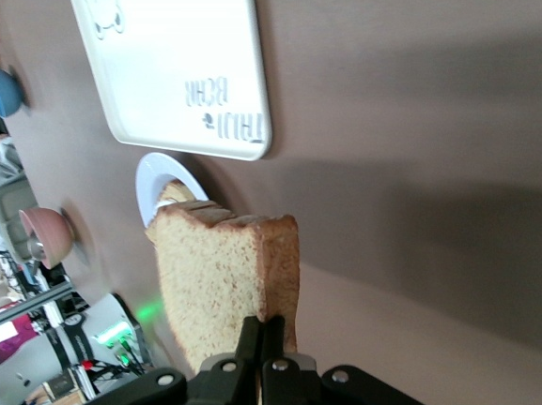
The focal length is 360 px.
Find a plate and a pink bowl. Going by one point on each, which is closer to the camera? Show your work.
Plate: at (158, 169), depth ≈ 49.1 cm
Pink bowl: at (49, 225), depth ≈ 110.1 cm
Compare the depths: 49.1 < 110.1
Answer: plate
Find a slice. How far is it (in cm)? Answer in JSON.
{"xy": [228, 267], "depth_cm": 16.7}
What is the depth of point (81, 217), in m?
1.02
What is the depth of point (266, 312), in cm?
15.2
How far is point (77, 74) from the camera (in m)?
0.66
